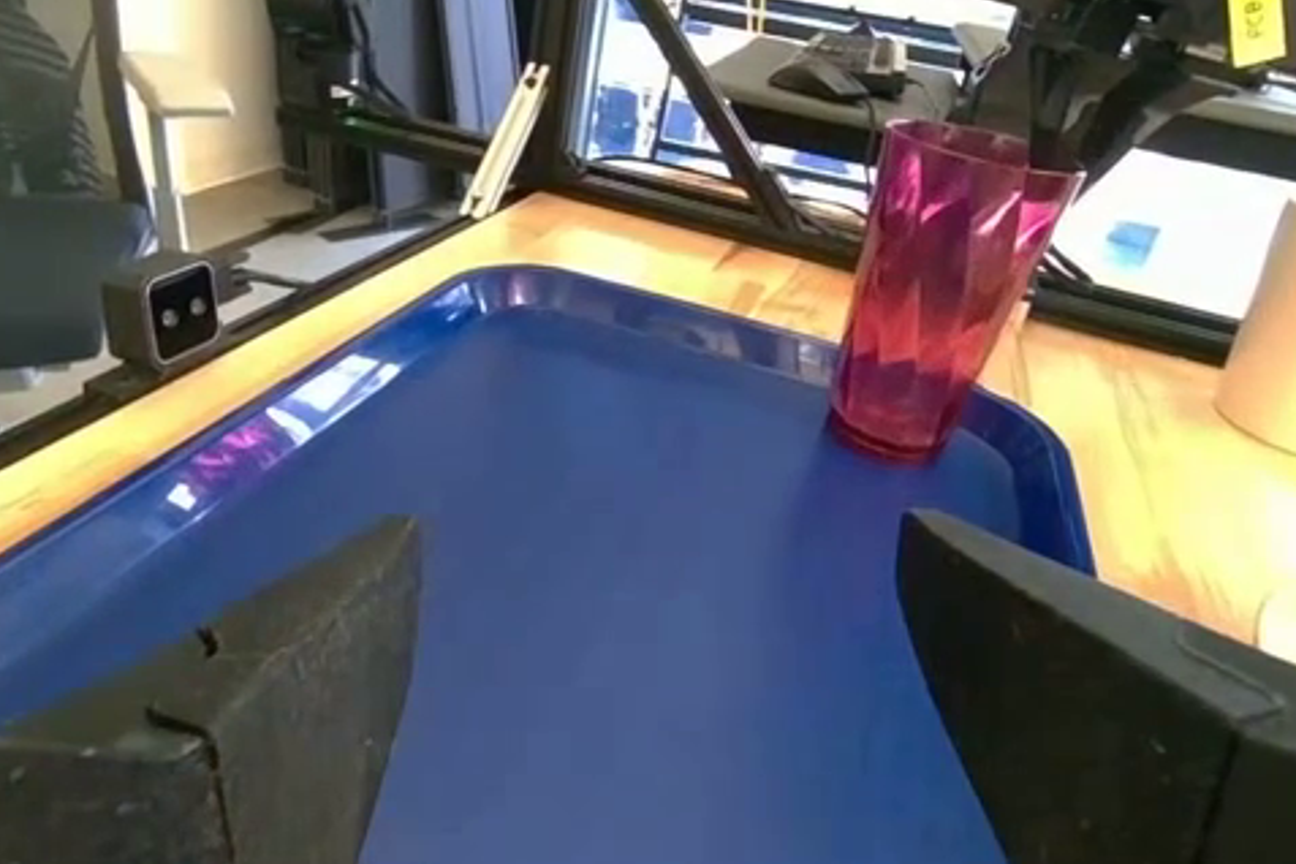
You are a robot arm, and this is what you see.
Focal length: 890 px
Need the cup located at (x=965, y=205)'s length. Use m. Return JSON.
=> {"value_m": 0.168}
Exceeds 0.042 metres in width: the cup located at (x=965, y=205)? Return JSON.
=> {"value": true}
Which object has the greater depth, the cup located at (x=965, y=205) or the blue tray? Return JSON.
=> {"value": "cup"}
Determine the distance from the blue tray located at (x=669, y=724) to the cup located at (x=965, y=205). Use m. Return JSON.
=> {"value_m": 0.257}
